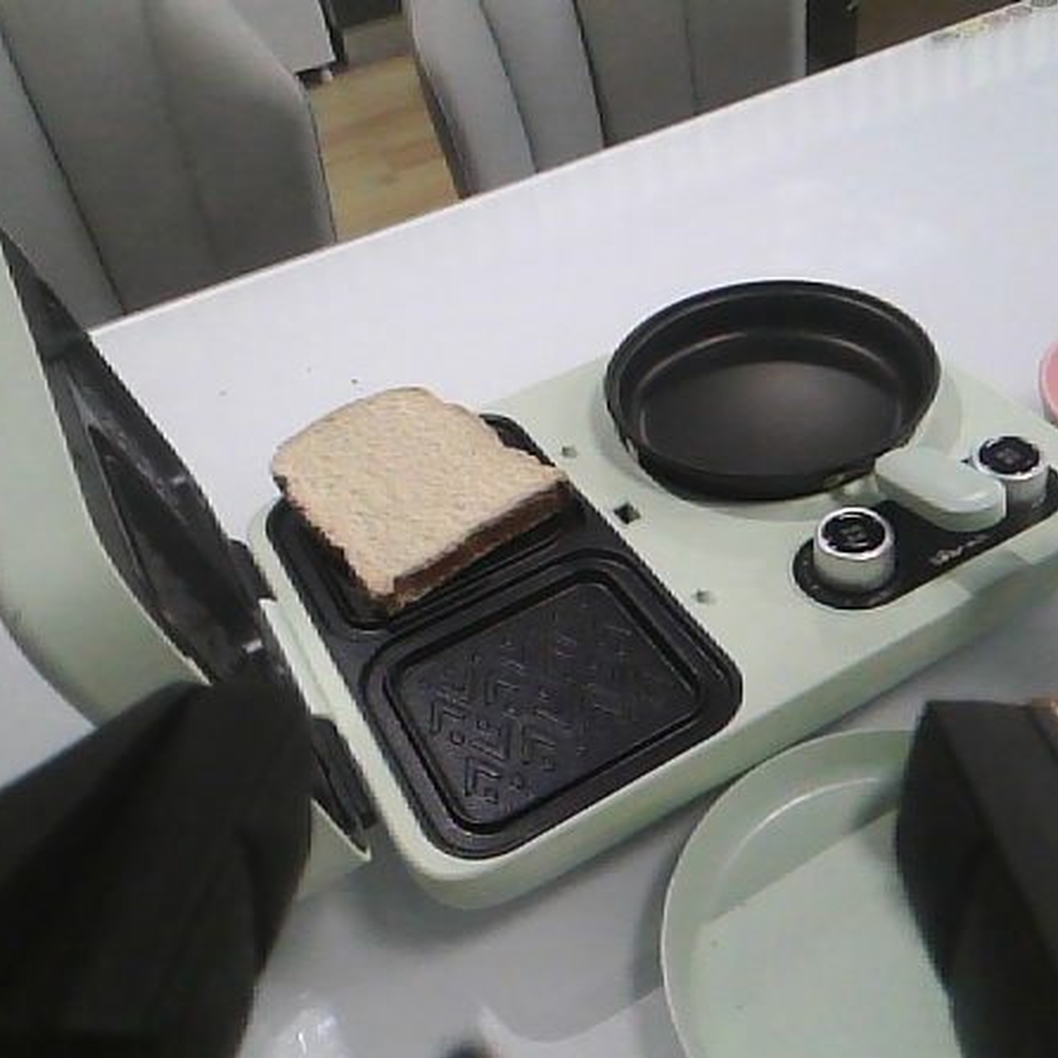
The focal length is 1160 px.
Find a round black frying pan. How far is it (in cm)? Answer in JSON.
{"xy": [760, 390], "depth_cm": 61.1}
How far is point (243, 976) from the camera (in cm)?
9.4
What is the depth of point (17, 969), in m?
0.076
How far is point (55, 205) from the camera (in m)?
1.235
